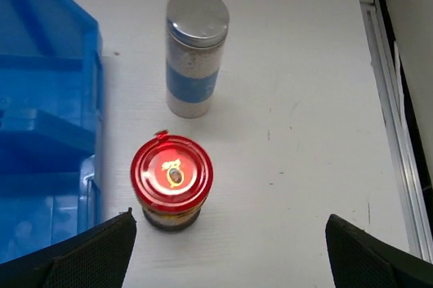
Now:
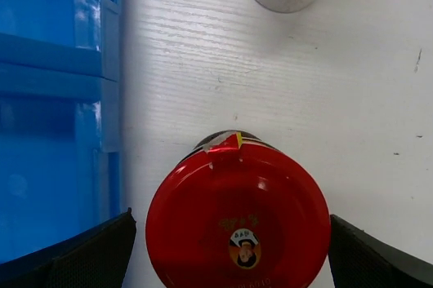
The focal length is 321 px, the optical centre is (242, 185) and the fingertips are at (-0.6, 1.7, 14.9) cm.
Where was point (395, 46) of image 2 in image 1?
[254, 128]
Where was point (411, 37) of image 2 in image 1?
[261, 124]
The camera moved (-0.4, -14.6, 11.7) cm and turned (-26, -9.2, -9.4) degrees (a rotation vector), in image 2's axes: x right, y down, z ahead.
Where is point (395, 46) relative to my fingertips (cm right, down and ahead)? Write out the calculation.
Match in image 1: (254, 128)
Lens distortion: small
Without the rotation = (254, 128) rotated by (26, 9.2, 9.4) degrees = (341, -44)
Shift in y = -44 - 46 = -90 px
Pixels from centre = -44 - 185 = -229 px
Depth = (focal length * move down - pixels from centre * move ahead) / shift = (321 * (-14.6) - (-229) * 11.7) / (-90) = (-4686.6 - (-2679.3)) / (-90) = -2007.3 / (-90) = 22.3 cm
Right of the camera ~ 10.8 cm
Down from the camera ~ -9.9 cm
Offset = (right, down, depth) - fingertips = (10.8, -9.9, 22.3) - (-0.6, 1.7, 14.9) = (11.4, -11.6, 7.4) cm
Between the fingers? no
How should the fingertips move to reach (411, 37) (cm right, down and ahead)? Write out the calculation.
Match in image 1: (261, 124)
Lens distortion: small
Without the rotation = (261, 124) rotated by (26, 9.2, 9.4) degrees = (351, -49)
Shift in y = -49 - 37 = -86 px
Pixels from centre = -49 - 185 = -234 px
Depth = (focal length * move down - pixels from centre * move ahead) / shift = (321 * (-14.6) - (-234) * 11.7) / (-86) = (-4686.6 - (-2737.8)) / (-86) = -1948.8 / (-86) = 22.7 cm
Right of the camera ~ 12.1 cm
Down from the camera ~ -10.7 cm
Offset = (right, down, depth) - fingertips = (12.1, -10.7, 22.7) - (-0.6, 1.7, 14.9) = (12.7, -12.4, 7.8) cm
Between the fingers? no
